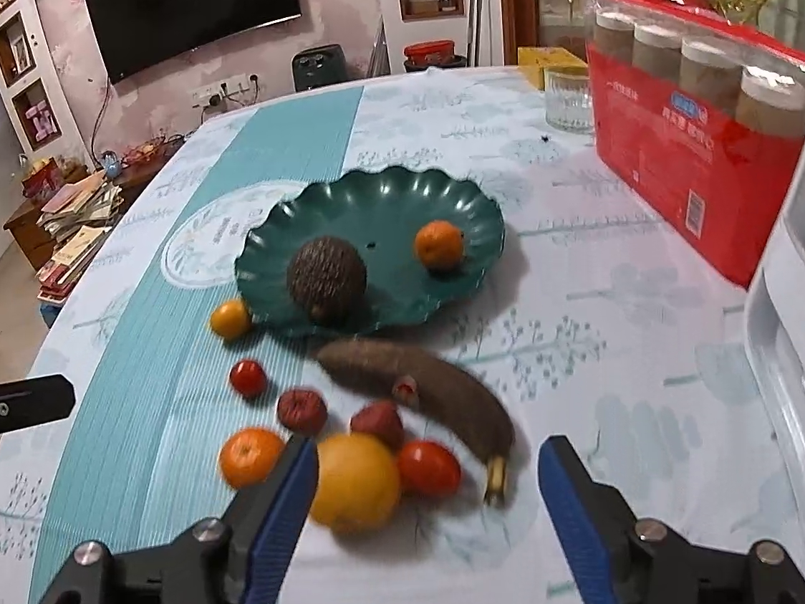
[request] If the red tomato at x=430, y=468 were spun around to face directly toward the cherry tomato at x=248, y=377, which side of the picture would it be facing, right or left?
[1] right
[2] left
[reply] [2] left
[request] After a 90-degree counterclockwise rotation of the image, is the cherry tomato at x=248, y=377 positioned below or above the long brown banana?
[1] above
[2] below
[reply] [2] below
[request] If I crop a thin strip at a time from the right side, which of the long brown banana or the small yellow-orange fruit at x=231, y=317 stays in the picture longer?
[1] the small yellow-orange fruit
[2] the long brown banana
[reply] [1] the small yellow-orange fruit
[request] When the red package and the small yellow-orange fruit at x=231, y=317 are slid together sideways, which edge of the small yellow-orange fruit at x=231, y=317 makes contact, right or left?
[1] left
[2] right
[reply] [2] right
[request] If this photo were flipped vertically, which side of the red package would the red tomato at x=430, y=468 appear on, left or right?
[1] right
[2] left
[reply] [2] left
[request] In a y-up frame laid over the photo, is the y component of the offset vector from the red tomato at x=430, y=468 toward the mandarin at x=439, y=244 positive or negative?
[1] negative
[2] positive
[reply] [2] positive
